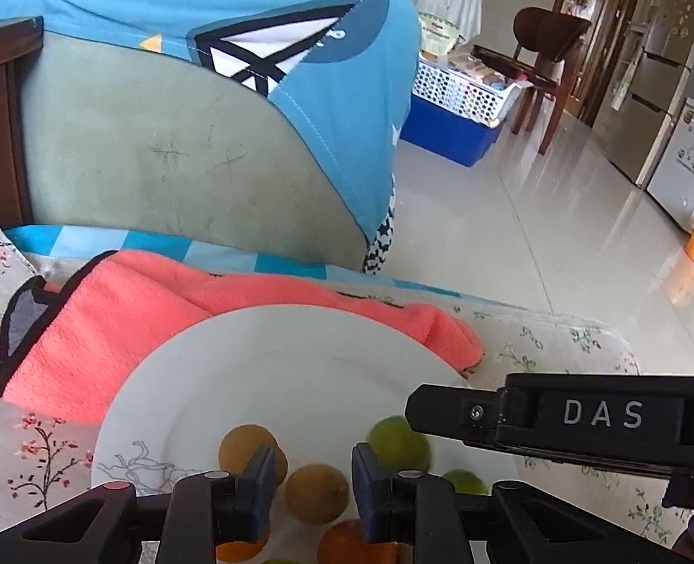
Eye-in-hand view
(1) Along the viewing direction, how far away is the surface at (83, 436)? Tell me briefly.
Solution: About 7.5 inches.
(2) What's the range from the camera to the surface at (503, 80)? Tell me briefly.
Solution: Depth: 59.5 inches.
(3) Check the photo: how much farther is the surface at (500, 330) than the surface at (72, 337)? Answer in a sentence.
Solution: Depth difference is 5.5 inches.
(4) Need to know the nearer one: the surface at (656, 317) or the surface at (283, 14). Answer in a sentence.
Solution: The surface at (283, 14) is closest.
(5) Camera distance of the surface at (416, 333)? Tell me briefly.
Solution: Estimated at 11.0 inches.
